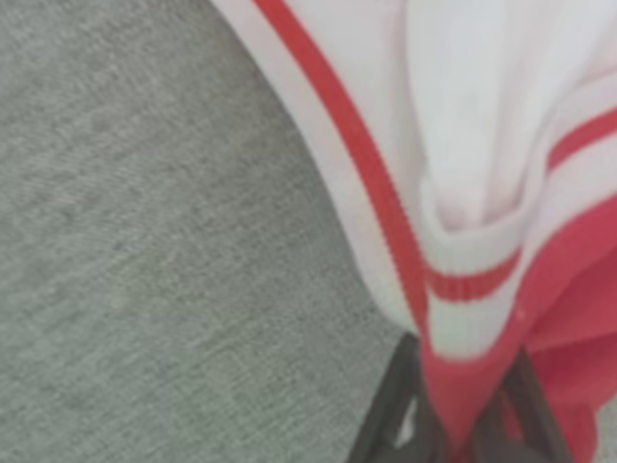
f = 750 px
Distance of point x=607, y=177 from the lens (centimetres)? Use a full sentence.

Along the camera's viewing axis, point x=607, y=177 is 13.1 cm out.

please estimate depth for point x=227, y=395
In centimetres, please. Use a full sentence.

The estimated depth of point x=227, y=395 from the camera is 15.1 cm.

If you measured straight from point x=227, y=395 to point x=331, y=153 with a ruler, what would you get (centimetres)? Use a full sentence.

The Euclidean distance from point x=227, y=395 to point x=331, y=153 measures 5.2 cm.

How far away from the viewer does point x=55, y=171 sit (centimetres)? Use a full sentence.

From where the picture was taken, point x=55, y=171 is about 14.9 cm away.

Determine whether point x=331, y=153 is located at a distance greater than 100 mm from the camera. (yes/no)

yes

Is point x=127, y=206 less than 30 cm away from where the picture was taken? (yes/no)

yes

